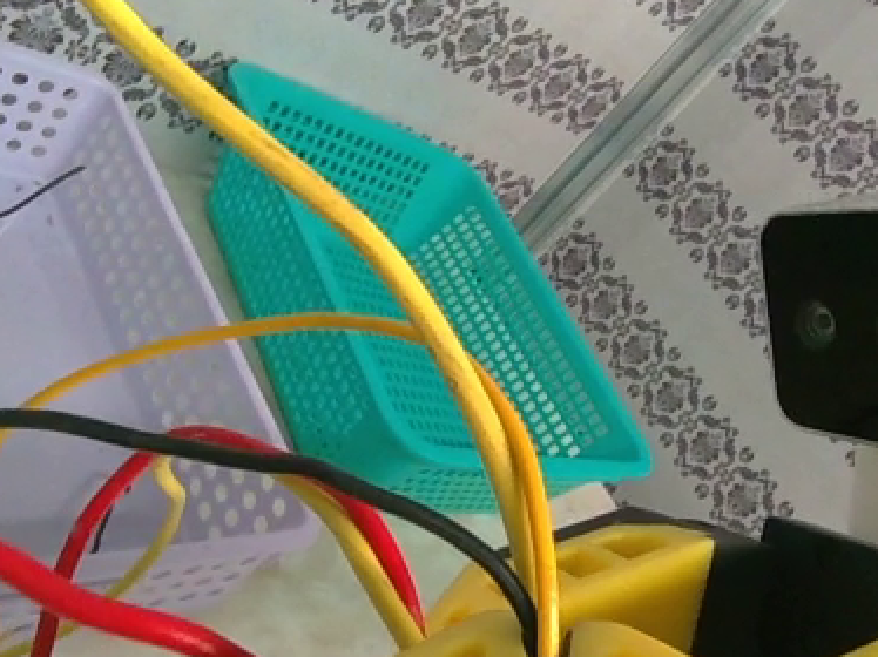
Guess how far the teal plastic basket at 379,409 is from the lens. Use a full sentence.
Looking through the camera, the teal plastic basket at 379,409 is about 48.7 centimetres away.
